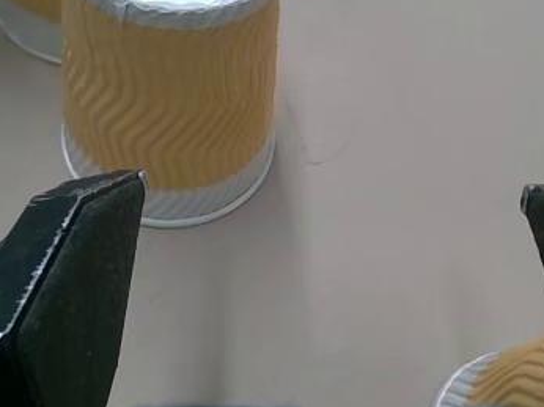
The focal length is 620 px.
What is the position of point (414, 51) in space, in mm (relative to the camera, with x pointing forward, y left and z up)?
(268, -63, 67)

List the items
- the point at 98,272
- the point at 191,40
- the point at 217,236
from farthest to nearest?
the point at 217,236, the point at 191,40, the point at 98,272

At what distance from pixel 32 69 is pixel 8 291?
0.188 m

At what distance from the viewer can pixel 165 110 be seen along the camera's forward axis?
0.175 meters

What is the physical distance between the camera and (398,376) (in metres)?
0.192

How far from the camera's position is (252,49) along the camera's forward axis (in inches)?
6.85

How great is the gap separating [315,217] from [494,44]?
13.2 cm

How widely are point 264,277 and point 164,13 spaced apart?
0.090 m

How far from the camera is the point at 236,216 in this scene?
0.212 metres

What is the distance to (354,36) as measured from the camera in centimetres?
26.7

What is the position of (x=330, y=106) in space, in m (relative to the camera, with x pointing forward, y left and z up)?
(0.244, -0.023, 0.039)

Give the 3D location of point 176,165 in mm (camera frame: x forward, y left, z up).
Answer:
(193, 29, 12)

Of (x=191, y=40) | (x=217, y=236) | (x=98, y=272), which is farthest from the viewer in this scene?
(x=217, y=236)

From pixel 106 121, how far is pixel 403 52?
0.464 feet

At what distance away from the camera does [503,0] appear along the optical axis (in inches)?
11.66

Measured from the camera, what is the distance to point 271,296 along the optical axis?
0.199 metres

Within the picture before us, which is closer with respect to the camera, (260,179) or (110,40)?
(110,40)

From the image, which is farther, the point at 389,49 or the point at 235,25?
the point at 389,49

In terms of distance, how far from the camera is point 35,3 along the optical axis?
0.221 m

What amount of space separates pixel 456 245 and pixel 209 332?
0.299ft

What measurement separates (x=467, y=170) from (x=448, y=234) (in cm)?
3.1

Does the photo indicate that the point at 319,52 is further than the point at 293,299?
Yes

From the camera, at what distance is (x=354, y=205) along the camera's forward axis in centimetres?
22.2
